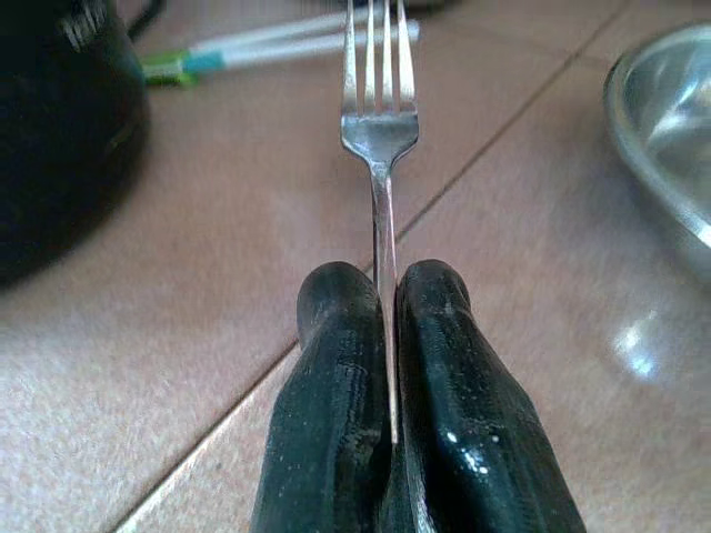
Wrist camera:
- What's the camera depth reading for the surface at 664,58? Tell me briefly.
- From where the picture was taken, the surface at 664,58 is about 0.150 metres away.
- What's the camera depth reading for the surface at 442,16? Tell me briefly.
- From where the picture was taken, the surface at 442,16 is about 0.249 metres away.
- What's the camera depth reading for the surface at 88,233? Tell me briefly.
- From where the picture was taken, the surface at 88,233 is about 0.153 metres away.
